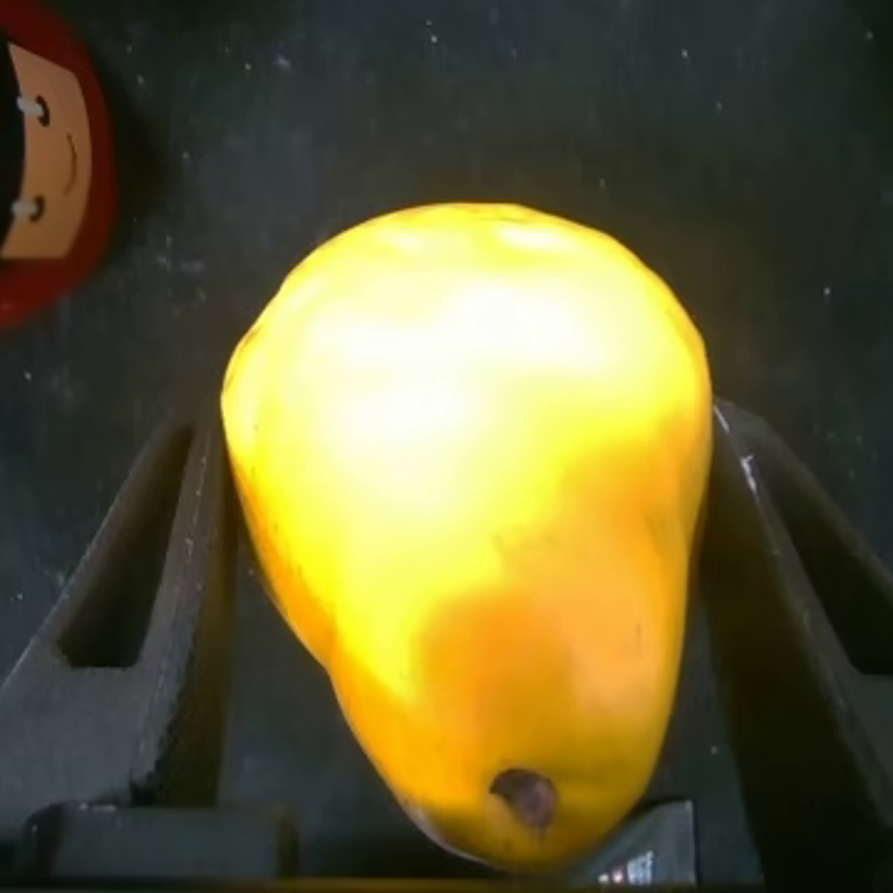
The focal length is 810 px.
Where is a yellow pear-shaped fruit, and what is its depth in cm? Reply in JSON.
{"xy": [465, 400], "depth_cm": 8.9}
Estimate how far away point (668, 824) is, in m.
0.153
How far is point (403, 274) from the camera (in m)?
0.101
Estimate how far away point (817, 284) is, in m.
0.129
